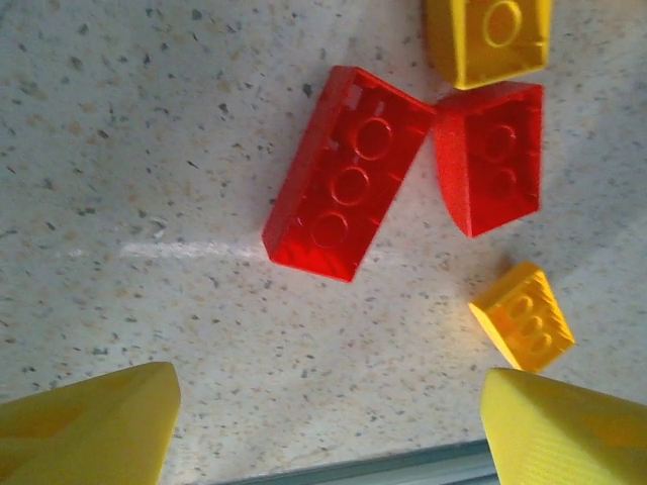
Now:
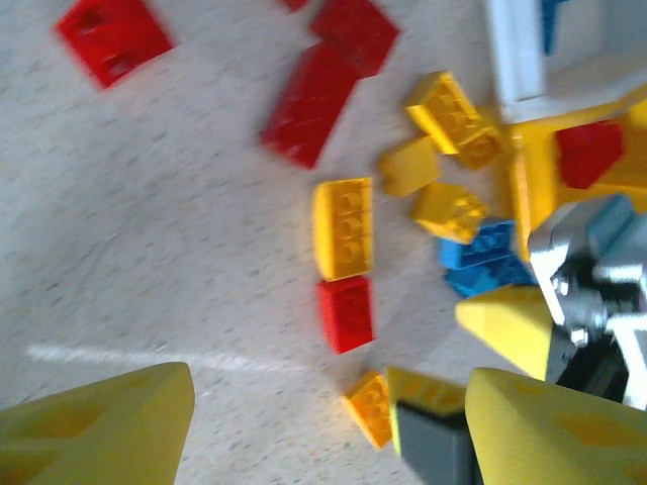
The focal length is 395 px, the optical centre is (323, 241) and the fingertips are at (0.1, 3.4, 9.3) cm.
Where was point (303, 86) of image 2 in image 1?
out of view
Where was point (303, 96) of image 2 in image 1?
out of view
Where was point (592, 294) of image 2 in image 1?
out of view
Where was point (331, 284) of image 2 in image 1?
[462, 97]
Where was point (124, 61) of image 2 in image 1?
out of view
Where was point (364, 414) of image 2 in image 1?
[505, 330]
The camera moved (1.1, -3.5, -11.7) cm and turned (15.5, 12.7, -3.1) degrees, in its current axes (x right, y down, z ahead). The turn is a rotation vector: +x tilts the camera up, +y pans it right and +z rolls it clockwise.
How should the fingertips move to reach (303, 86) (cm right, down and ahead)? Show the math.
Match in image 1: out of view, so can't triangulate
Depth by eye ≈ 21.5 cm
Right of the camera = (x − centre x) × depth ÷ focal length = (303 − 323) × 21.5 ÷ 395 = -1.1 cm
Down from the camera = (y − centre y) × depth ÷ focal length = (86 − 241) × 21.5 ÷ 395 = -8.4 cm
Offset = (right, down, depth) − fingertips = (-1.1, -8.4, 21.5) − (0.1, 3.4, 9.3) = (-1.2, -11.8, 12.2) cm
Between the fingers? no
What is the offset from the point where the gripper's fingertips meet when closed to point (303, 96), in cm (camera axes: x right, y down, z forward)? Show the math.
Match in image 1: out of view, so can't triangulate
Depth by eye ≈ 21.7 cm
Right of the camera = (x − centre x) × depth ÷ focal length = (303 − 323) × 21.7 ÷ 395 = -1.1 cm
Down from the camera = (y − centre y) × depth ÷ focal length = (96 − 241) × 21.7 ÷ 395 = -8.0 cm
Offset = (right, down, depth) − fingertips = (-1.1, -8.0, 21.7) − (0.1, 3.4, 9.3) = (-1.2, -11.4, 12.4) cm
Between the fingers? no
